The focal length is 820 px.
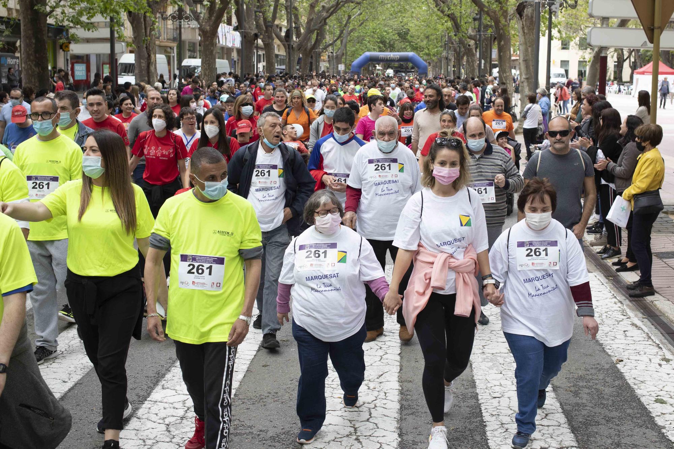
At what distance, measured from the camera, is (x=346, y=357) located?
16.6ft

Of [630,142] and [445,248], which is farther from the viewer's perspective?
[630,142]

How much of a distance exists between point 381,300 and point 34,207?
2.11m

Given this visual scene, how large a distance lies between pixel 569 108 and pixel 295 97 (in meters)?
32.5

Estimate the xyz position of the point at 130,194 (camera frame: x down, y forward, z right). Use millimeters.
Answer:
(-178, 4938, -1239)

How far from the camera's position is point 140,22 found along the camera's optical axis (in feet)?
93.8

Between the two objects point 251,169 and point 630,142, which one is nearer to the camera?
point 251,169

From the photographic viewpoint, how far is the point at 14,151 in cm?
721

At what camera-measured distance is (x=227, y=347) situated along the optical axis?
445cm

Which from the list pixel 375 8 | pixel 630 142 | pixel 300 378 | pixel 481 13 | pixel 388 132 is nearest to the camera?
pixel 300 378

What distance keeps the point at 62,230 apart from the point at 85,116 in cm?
722

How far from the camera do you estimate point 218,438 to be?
443 cm

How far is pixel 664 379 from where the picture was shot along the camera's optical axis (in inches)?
240

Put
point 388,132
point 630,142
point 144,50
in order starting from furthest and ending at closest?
point 144,50 → point 630,142 → point 388,132

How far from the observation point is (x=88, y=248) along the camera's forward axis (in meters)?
4.85

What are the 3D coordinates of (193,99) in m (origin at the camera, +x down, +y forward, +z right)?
(-2.21, 14.55, -2.54)

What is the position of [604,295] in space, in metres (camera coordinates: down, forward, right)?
(0.73, 8.48, 2.75)

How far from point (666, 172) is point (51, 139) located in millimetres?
14495

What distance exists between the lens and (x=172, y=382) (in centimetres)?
610

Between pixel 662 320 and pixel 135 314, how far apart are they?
5054 mm

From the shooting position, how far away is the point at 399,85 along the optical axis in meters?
35.6

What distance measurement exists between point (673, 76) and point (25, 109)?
47.5 metres

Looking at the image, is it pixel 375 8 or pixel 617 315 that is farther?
pixel 375 8
